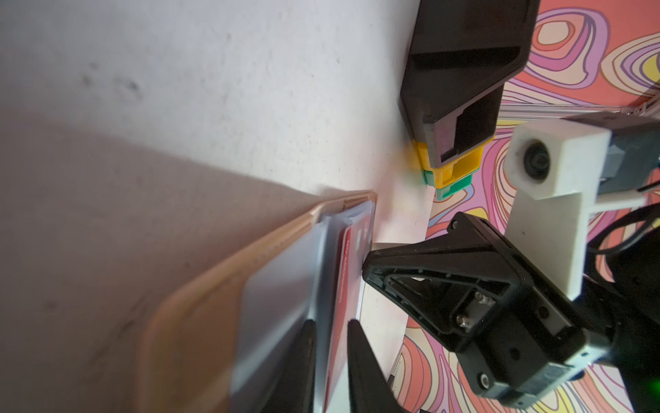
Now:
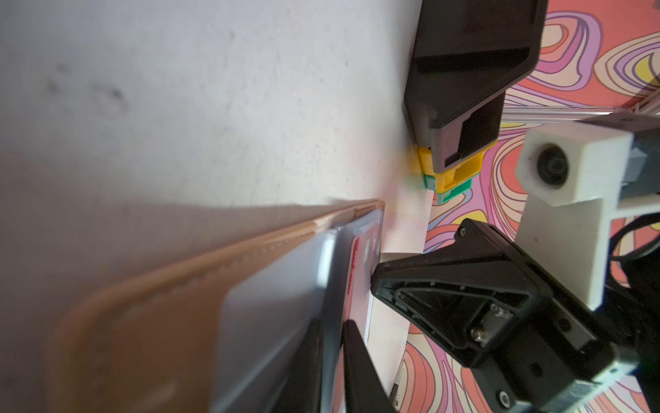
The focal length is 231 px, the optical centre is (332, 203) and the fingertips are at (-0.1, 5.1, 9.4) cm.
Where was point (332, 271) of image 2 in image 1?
[325, 257]
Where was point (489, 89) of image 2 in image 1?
[481, 86]
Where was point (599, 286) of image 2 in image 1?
[578, 276]
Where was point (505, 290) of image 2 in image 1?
[489, 279]
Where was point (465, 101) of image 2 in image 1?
[458, 97]
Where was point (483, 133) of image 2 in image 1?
[481, 129]
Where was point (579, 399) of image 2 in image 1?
[553, 381]
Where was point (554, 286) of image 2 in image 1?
[536, 276]
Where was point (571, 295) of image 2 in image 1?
[552, 285]
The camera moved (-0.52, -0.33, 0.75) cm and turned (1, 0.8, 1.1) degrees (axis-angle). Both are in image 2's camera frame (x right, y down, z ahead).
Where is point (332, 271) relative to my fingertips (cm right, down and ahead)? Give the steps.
Same point in image 1: (325, 257)
Lens distortion: small, but non-square pixels can throw off triangulation
Depth ≈ 10.7 cm
Right of the camera ≈ 0.0 cm
Down from the camera ≈ 2.9 cm
Offset = (right, down, depth) − fingertips = (0.0, 2.9, 10.7) − (-0.1, 5.1, 9.4) = (0.1, -2.2, 1.3) cm
If I closed now, would that point be between the fingertips? no
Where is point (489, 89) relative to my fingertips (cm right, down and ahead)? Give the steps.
Same point in image 1: (481, 86)
Lens distortion: small
Without the rotation = (481, 86) rotated by (-1, -0.8, -1.1) degrees = (473, 89)
Disparity in x = 473 − 489 = -16 px
Pixels from centre = 473 − 332 = 141 px
Depth = (focal length × move right − pixels from centre × move ahead) / disparity = (231 × (-0.52) − 141 × 0.75) / (-16) = (-120.12 − 105.75) / (-16) = -225.87 / (-16) = 14.1 cm
Right of the camera ≈ 9.6 cm
Down from the camera ≈ -6.5 cm
Offset = (right, down, depth) − fingertips = (9.6, -6.5, 14.1) − (-0.1, 5.1, 9.4) = (9.7, -11.6, 4.7) cm
If I closed now, would that point be between the fingertips? no
